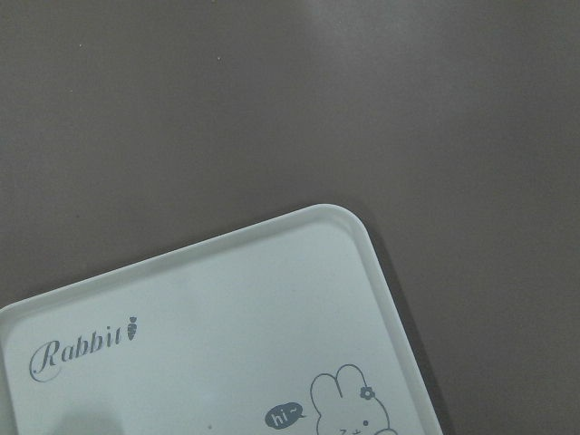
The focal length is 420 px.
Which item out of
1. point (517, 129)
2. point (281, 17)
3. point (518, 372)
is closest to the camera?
point (518, 372)

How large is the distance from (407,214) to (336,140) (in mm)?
84

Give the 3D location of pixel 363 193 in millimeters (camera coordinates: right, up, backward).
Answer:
(60, 22, -344)

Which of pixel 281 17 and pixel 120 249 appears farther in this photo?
pixel 281 17

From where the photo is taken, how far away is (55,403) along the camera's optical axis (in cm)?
31.4

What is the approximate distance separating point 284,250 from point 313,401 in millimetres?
115

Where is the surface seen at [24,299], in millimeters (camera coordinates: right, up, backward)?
(-209, -63, -331)

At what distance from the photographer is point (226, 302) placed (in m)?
0.327

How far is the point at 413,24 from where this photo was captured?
1.225ft

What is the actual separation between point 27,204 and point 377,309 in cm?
29.5

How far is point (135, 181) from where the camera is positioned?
0.348m

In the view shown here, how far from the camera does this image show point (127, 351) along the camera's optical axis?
1.051 feet

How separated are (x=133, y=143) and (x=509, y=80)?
1.068ft

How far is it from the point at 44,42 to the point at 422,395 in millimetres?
431

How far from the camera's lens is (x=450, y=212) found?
0.340m

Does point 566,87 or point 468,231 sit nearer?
point 468,231

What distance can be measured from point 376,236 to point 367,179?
4.7cm

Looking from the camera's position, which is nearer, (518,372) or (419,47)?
(518,372)

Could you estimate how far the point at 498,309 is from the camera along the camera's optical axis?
32.5 cm

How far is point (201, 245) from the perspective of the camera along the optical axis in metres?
0.330

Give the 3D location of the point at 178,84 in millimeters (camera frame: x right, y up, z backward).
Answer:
(-96, 117, -365)

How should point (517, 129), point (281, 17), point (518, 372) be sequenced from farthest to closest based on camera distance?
point (281, 17) → point (517, 129) → point (518, 372)

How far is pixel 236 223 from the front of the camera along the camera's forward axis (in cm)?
34.1
